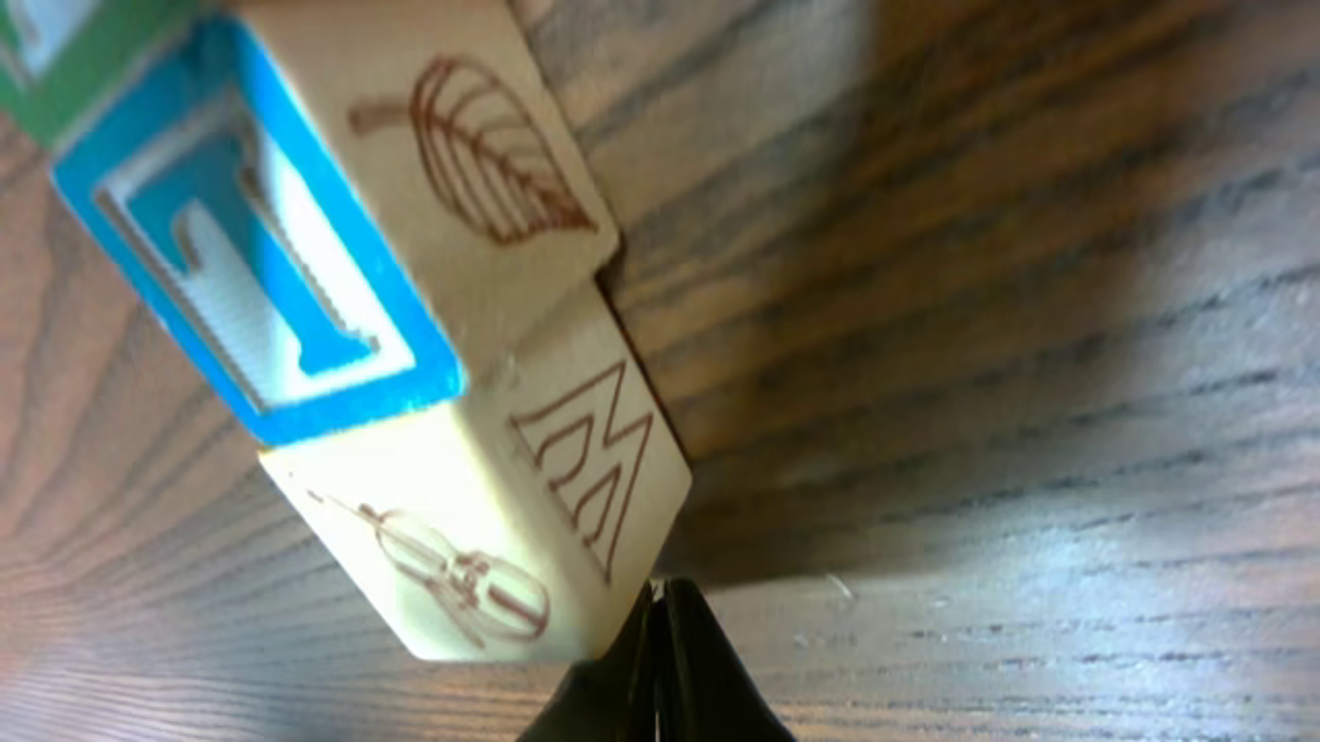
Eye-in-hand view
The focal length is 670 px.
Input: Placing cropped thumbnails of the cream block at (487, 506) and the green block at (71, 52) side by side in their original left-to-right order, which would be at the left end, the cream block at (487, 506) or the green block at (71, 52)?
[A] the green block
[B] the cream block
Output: A
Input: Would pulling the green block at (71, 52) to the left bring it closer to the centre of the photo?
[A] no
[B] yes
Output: A
